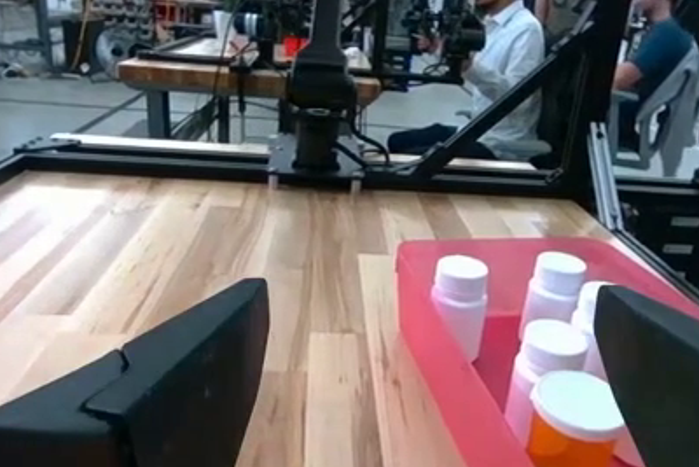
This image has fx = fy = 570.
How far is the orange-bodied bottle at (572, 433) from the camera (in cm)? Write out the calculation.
Physical size ≈ 3.9 cm
Endpoints: (532, 421), (614, 446)
Apparent size = √((614 − 532)² + (446 − 421)²) = 86 px
Depth = focal length × physical size / apparent size = 570 × 3.9 / 86 = 25.8 cm
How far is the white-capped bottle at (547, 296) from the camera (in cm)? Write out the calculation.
Physical size ≈ 3.3 cm
Endpoints: (528, 291), (575, 305)
Apparent size = √((575 − 528)² + (305 − 291)²) = 49 px
Depth = focal length × physical size / apparent size = 570 × 3.3 / 49 = 38.4 cm
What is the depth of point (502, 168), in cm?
84.9
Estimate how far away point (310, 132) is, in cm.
74.4
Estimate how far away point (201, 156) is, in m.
0.79
